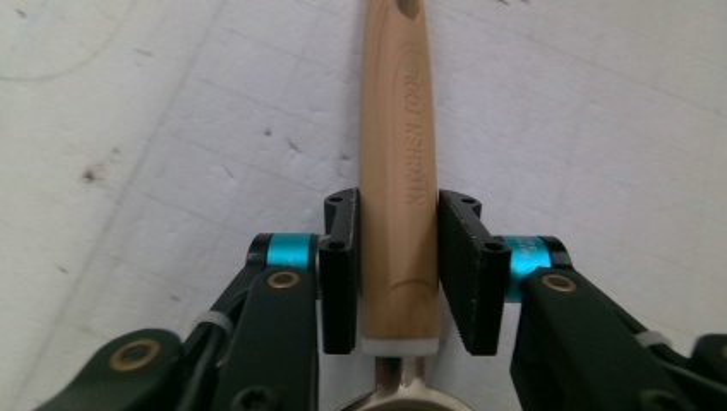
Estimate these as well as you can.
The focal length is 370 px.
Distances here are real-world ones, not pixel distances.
The point at (690, 257) and the point at (498, 238) are 9.3 centimeters apart.
From the look of it, the point at (690, 257) is 12.2 centimeters from the camera.
In this image, the depth of the point at (571, 268) is roughly 7.5 centimeters.
The point at (539, 314) and the point at (247, 226) are 8.0 centimeters apart.
The depth of the point at (604, 194) is 12.3 centimeters.
The point at (247, 226) sits 11.0 centimeters from the camera.
